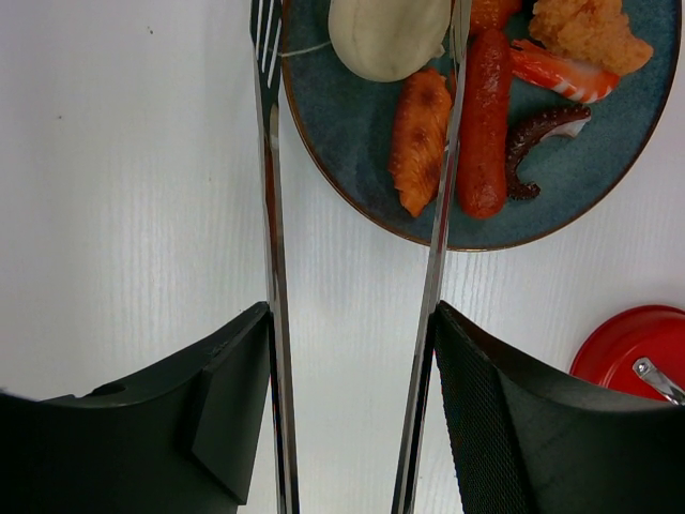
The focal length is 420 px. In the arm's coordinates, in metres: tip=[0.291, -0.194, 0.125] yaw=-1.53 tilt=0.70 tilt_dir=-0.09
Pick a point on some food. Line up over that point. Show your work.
Food: pixel (383, 40)
Going straight down, the gripper lands at: (333, 257)
Offset right in the picture ≈ 0.023 m
Offset up in the picture ≈ 0.111 m
Picture right, in the arm's axes = (cos(yaw), sin(yaw)) = (cos(-1.53), sin(-1.53)) = (0.041, -0.999)
Picture up, in the arm's axes = (-sin(yaw), cos(yaw)) = (0.999, 0.041)
Move = offset right × picture right + offset up × picture up = 0.023 × (0.041, -0.999) + 0.111 × (0.999, 0.041) = (0.112, -0.018) m
Goal = tip + move = (0.291, -0.194) + (0.112, -0.018) = (0.403, -0.212) m
Distance to move = √(0.112² + (-0.018)²) = 0.113 m
Lined up before moving (within 0.02 m)? 0.113 ≥ 0.02, so no
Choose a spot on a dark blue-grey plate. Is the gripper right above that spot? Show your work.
Dark blue-grey plate: pixel (344, 112)
Going straight down, the gripper lands at: (333, 257)
Offset right in the picture ≈ 0.006 m
Offset up in the picture ≈ 0.083 m
Picture right, in the arm's axes = (cos(yaw), sin(yaw)) = (cos(-1.53), sin(-1.53)) = (0.041, -0.999)
Picture up, in the arm's axes = (-sin(yaw), cos(yaw)) = (0.999, 0.041)
Move = offset right × picture right + offset up × picture up = 0.006 × (0.041, -0.999) + 0.083 × (0.999, 0.041) = (0.083, -0.003) m
Goal = tip + move = (0.291, -0.194) + (0.083, -0.003) = (0.374, -0.197) m
Distance to move = √(0.083² + (-0.003)²) = 0.083 m
Lined up (within 0.02 m)? 0.083 ≥ 0.02, so no
